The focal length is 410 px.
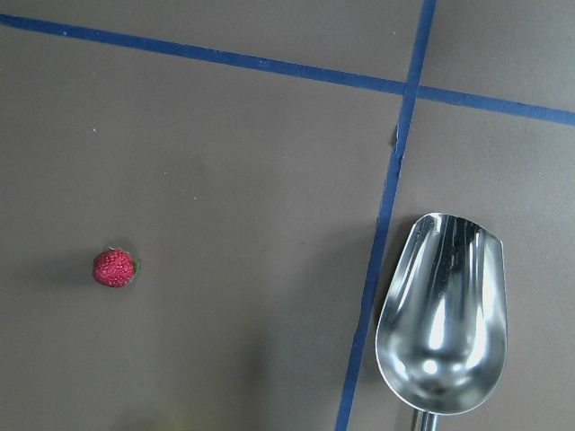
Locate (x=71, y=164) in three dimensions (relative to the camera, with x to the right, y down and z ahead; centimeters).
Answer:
(-18.2, -4.2, 34.9)

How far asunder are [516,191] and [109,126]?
339 millimetres

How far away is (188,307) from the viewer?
35.5 cm

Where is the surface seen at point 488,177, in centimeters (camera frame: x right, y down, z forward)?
(16.3, -3.0, 33.6)

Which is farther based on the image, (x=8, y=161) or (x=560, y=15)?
(x=8, y=161)

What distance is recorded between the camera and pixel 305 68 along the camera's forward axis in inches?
13.16

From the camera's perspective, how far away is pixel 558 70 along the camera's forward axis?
326 millimetres

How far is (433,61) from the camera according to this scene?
330mm

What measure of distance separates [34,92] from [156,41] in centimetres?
11.2

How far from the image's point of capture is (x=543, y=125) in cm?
33.0

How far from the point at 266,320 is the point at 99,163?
0.193m

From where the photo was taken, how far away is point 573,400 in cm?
34.8

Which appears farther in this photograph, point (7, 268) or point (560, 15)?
point (7, 268)

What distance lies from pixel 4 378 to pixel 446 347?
1.249 ft

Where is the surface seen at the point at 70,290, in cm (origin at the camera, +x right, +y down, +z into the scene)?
(-18.8, 6.6, 35.9)

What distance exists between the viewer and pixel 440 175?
0.337m

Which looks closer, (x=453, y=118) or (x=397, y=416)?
(x=453, y=118)

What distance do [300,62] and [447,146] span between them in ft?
0.450

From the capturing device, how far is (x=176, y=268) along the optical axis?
35.3 centimetres

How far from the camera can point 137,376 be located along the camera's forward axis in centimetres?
36.3

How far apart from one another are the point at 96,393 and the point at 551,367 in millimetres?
392
